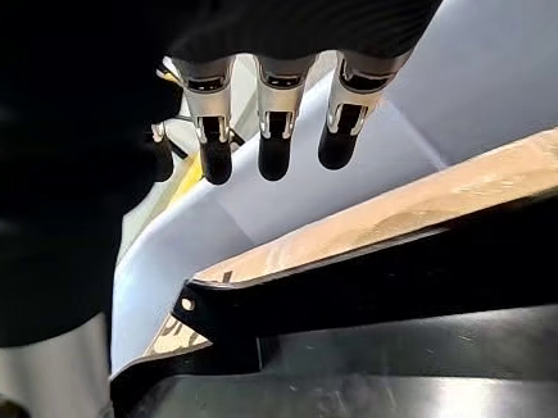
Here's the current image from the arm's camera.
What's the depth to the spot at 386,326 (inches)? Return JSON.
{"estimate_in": 5.4}

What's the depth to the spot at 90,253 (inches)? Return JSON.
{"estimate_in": 2.4}

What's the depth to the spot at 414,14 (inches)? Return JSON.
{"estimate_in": 3.2}

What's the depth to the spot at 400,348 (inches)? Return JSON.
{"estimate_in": 5.1}

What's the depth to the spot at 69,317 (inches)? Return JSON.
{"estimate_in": 2.5}

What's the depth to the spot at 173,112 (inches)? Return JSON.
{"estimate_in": 2.5}

